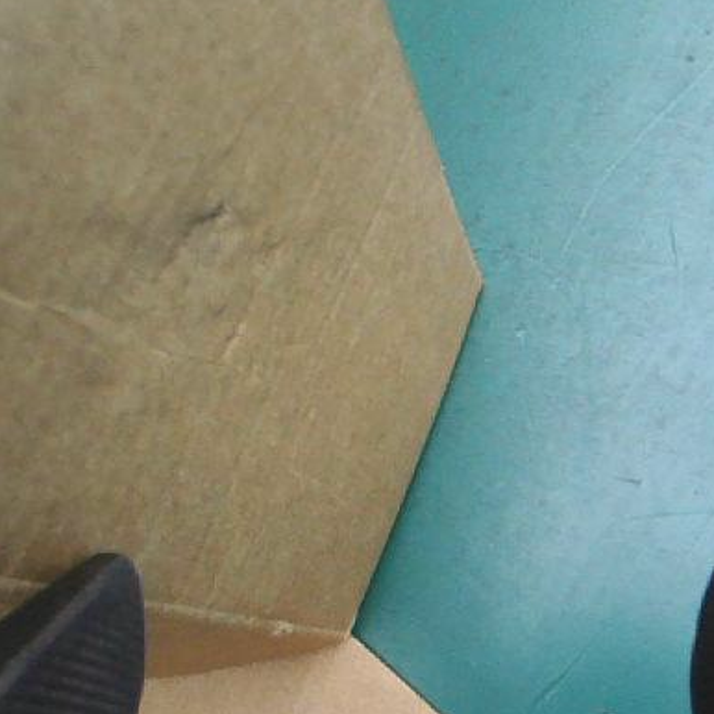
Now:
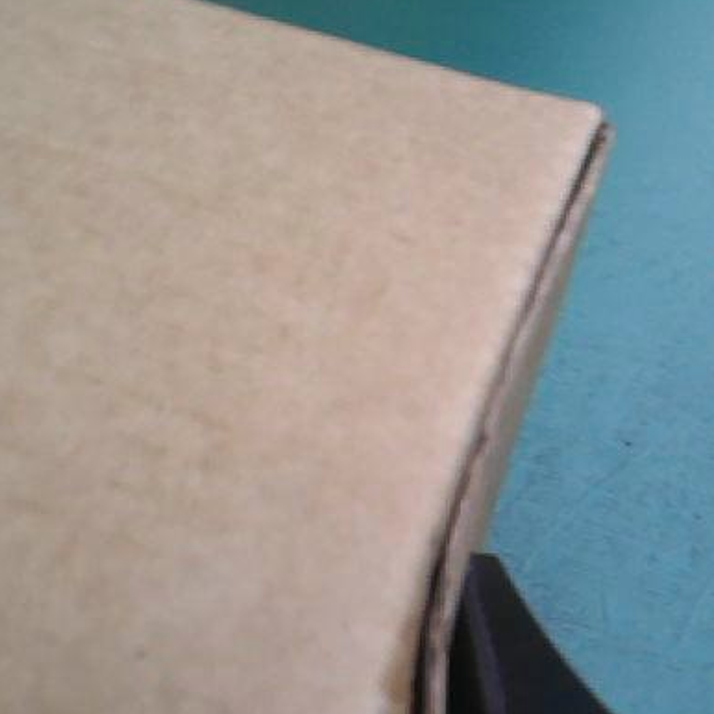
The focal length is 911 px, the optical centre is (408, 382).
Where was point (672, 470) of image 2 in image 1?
out of view
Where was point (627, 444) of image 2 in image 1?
[695, 61]
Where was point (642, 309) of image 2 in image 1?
out of view
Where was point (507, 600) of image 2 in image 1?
on the gripper
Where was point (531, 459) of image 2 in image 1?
[584, 99]
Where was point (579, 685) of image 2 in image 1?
on the gripper
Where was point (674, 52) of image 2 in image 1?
out of view
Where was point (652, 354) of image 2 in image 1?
out of view
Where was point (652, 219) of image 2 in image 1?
out of view
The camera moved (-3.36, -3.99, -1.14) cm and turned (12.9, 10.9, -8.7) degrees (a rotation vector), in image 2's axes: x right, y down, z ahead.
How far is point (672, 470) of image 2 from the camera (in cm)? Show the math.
Same point in image 1: out of view, so can't triangulate
Depth by eye ≈ 29.2 cm
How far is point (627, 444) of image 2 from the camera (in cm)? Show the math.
Same point in image 1: (695, 61)
Lens distortion: small
Without the rotation = (695, 61) rotated by (-12.9, -10.9, 8.7) degrees = (531, 316)
Parallax in y = 316 - 444 = -128 px
Pixels from centre = 316 - 382 = -66 px
Depth = (focal length × move down - pixels from centre × move ahead) / parallax = (911 × (-3.99) - (-66) × (-1.14)) / (-128) = (-3634.89 - 75.24) / (-128) = -3710.13 / (-128) = 29.0 cm
